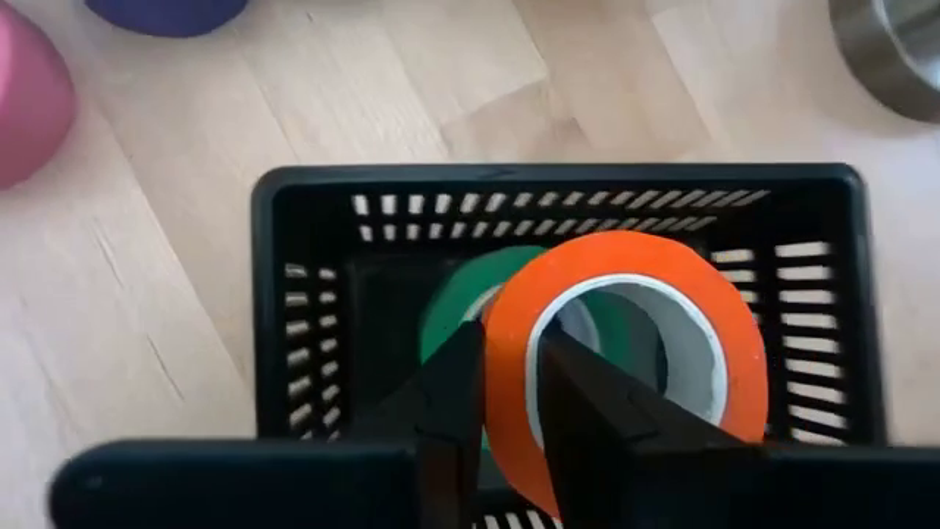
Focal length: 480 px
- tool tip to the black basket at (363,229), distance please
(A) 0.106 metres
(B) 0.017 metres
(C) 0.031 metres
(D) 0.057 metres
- (D) 0.057 metres
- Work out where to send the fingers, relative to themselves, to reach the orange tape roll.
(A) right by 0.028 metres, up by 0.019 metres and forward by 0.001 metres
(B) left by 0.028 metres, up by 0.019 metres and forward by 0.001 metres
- (A) right by 0.028 metres, up by 0.019 metres and forward by 0.001 metres
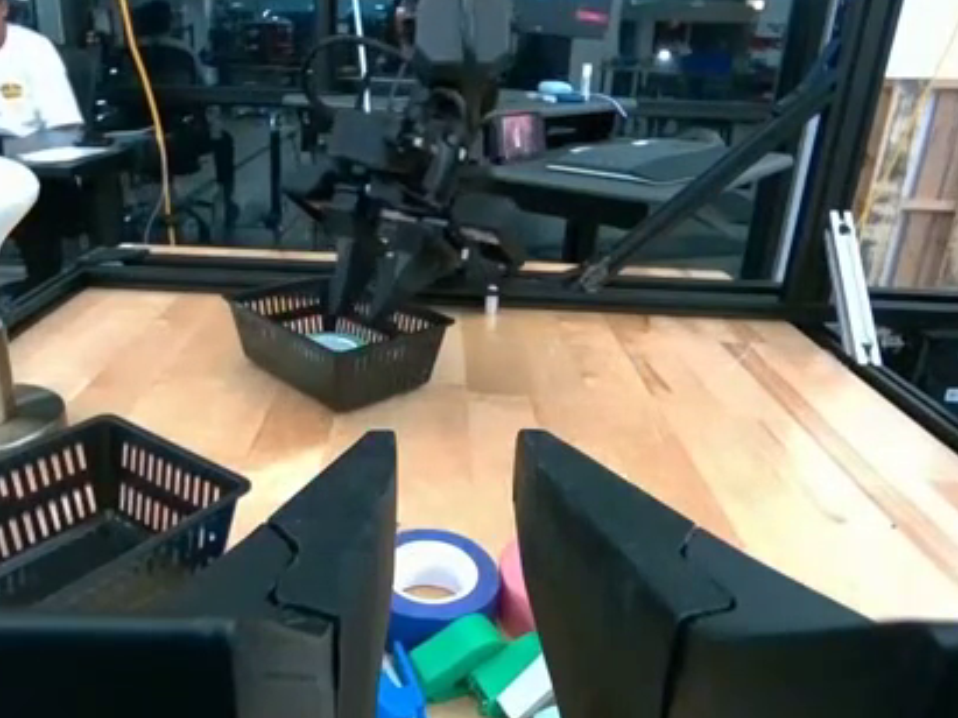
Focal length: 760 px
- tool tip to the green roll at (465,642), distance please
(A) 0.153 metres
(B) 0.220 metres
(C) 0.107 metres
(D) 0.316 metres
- (B) 0.220 metres
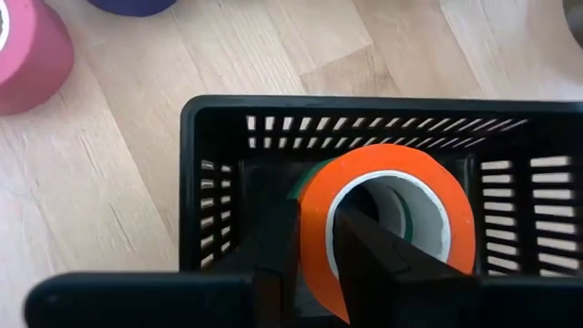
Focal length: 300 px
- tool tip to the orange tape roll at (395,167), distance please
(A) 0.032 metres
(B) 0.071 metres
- (A) 0.032 metres
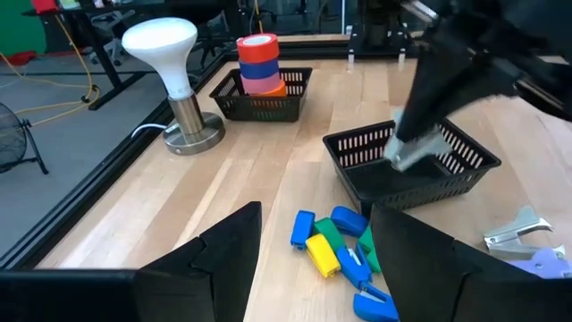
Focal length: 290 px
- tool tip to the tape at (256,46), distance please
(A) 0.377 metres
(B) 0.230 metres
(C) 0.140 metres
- (A) 0.377 metres
